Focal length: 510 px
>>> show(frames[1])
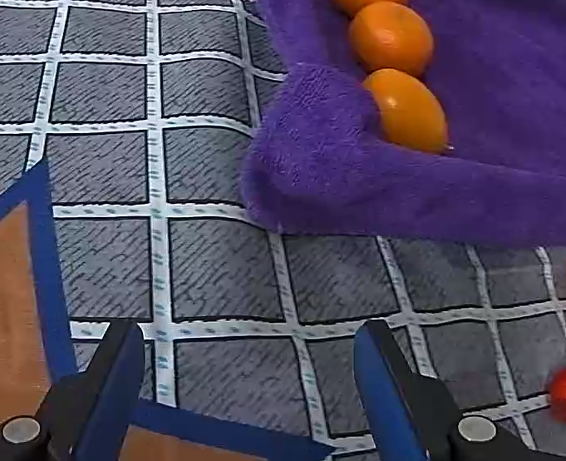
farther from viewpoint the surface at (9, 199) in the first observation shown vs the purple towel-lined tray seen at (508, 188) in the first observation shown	purple towel-lined tray seen at (508, 188) in the first observation shown
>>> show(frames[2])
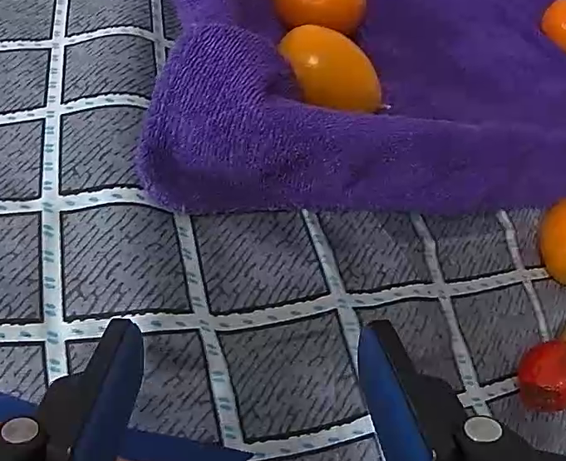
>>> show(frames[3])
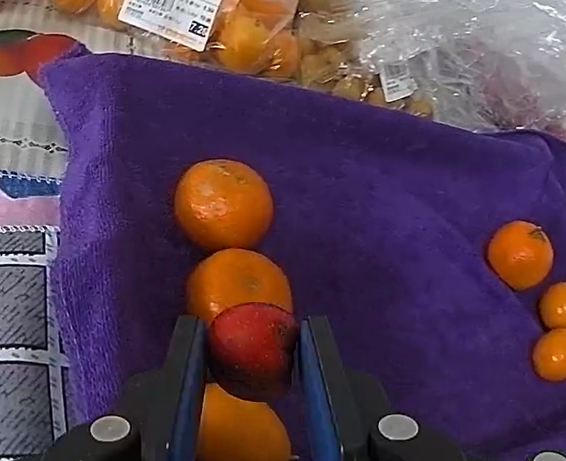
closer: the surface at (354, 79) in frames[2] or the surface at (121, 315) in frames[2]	surface at (121, 315) in frames[2]
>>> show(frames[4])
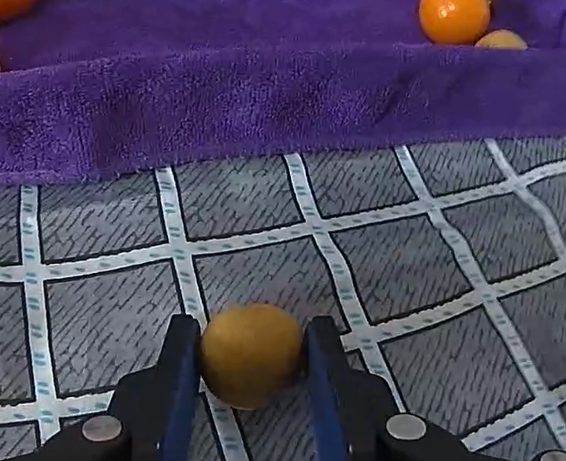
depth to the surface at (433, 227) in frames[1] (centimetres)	18.8
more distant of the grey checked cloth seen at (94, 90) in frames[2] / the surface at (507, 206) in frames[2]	surface at (507, 206) in frames[2]
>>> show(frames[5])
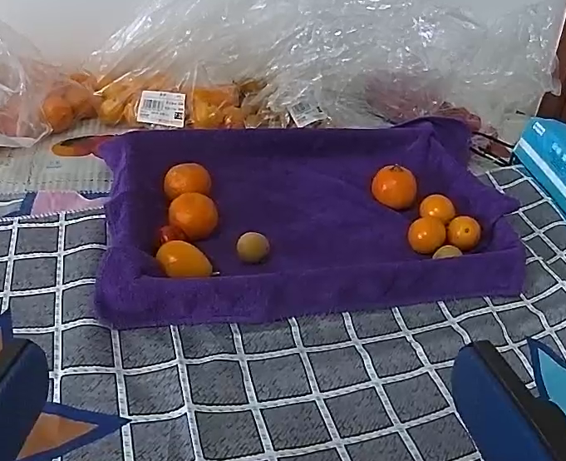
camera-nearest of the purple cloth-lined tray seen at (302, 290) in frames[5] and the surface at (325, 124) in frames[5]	purple cloth-lined tray seen at (302, 290) in frames[5]
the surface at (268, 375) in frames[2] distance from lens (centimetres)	13.7
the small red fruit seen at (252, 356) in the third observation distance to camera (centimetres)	11.2
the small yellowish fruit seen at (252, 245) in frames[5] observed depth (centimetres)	40.0
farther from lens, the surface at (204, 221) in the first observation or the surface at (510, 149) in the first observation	surface at (510, 149) in the first observation
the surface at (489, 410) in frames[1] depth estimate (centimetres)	16.4
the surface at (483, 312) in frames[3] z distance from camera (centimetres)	28.1
